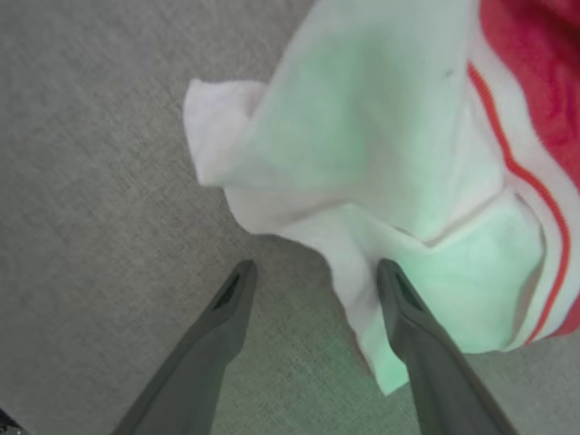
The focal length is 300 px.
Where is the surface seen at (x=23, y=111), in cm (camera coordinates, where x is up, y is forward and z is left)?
(3.4, 9.7, 8.5)

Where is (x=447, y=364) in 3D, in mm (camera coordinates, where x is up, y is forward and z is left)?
(-33, 64, -35)

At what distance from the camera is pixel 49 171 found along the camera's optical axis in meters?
0.100

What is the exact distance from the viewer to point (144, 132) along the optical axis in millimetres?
100

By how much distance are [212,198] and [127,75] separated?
1.85 inches

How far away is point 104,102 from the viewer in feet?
0.323

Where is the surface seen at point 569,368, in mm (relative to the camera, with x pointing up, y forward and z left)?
(-74, 134, -136)

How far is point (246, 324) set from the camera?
0.093m

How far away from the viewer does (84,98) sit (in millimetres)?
98

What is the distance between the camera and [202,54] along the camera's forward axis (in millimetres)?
99

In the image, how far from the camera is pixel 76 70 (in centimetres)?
9.6

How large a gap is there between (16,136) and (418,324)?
5.27 inches

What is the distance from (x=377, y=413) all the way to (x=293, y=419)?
0.035 m

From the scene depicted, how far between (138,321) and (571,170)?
0.507ft

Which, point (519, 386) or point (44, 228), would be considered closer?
point (44, 228)

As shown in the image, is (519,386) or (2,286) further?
(519,386)

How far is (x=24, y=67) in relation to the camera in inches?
3.75

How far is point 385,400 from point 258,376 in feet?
0.173

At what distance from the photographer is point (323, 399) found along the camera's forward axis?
0.384 feet

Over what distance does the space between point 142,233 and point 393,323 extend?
0.085m

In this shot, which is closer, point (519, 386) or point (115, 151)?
point (115, 151)
